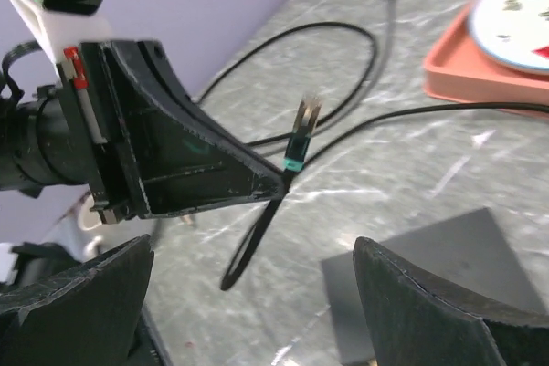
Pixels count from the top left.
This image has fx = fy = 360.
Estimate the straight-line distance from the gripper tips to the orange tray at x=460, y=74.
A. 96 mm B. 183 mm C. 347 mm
C

